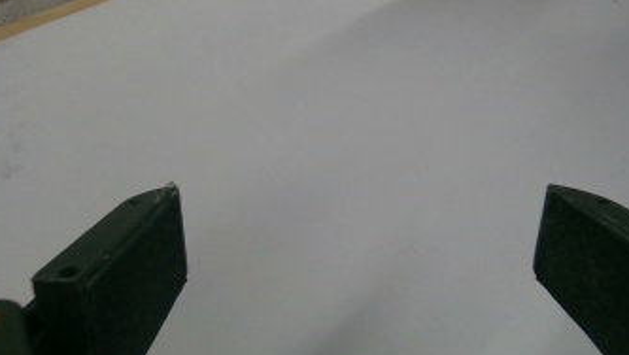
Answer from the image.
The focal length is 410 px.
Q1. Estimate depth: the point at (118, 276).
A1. approx. 69 millimeters

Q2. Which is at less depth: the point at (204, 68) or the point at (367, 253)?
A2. the point at (367, 253)

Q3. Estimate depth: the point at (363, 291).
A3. approx. 170 millimeters

